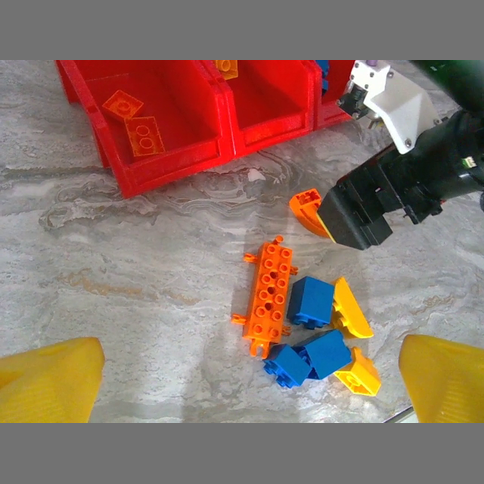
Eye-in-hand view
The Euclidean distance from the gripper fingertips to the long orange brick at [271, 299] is 19.3cm.
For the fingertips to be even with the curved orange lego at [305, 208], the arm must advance 24.4cm.
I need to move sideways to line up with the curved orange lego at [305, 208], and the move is 6.2cm right.
